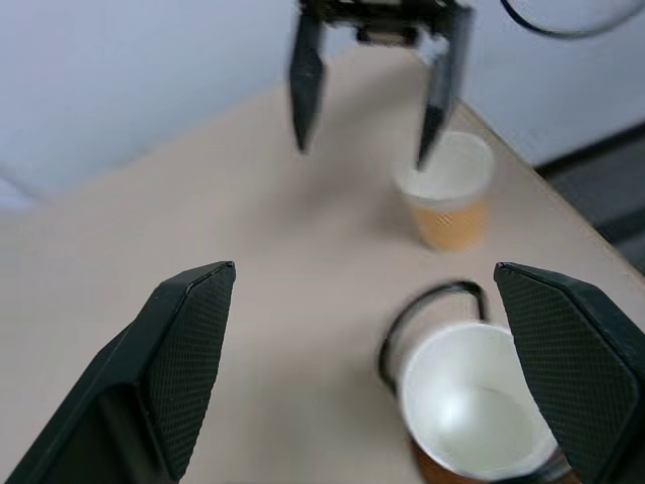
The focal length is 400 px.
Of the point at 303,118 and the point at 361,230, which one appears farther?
the point at 361,230

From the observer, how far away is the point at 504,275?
102mm

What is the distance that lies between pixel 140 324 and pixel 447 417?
24.6 cm

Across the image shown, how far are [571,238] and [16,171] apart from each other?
0.984 m

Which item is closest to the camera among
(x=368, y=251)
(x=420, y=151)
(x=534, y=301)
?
(x=534, y=301)

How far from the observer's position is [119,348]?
6.3 cm

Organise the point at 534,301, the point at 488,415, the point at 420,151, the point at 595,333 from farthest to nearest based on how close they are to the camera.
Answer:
the point at 488,415, the point at 420,151, the point at 534,301, the point at 595,333

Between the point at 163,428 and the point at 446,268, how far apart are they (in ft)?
1.003

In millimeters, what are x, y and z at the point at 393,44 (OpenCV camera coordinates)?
(40, -111, 218)

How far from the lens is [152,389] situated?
2.43 inches

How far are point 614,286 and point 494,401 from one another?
0.421 feet

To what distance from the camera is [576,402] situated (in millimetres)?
71

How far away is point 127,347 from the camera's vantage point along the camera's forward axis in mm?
63

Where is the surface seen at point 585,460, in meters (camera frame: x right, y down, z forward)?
(0.047, 0.038, 0.069)

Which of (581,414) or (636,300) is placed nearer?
(581,414)

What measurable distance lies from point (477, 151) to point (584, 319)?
254mm

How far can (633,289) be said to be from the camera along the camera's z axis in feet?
0.927

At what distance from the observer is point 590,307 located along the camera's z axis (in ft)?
0.231

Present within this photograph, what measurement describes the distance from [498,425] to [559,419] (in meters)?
0.210

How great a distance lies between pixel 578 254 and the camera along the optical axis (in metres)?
0.310

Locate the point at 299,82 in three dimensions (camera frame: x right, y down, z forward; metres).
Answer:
(-0.011, -0.082, 0.200)

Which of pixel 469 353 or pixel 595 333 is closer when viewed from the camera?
pixel 595 333

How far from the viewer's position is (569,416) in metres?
0.073
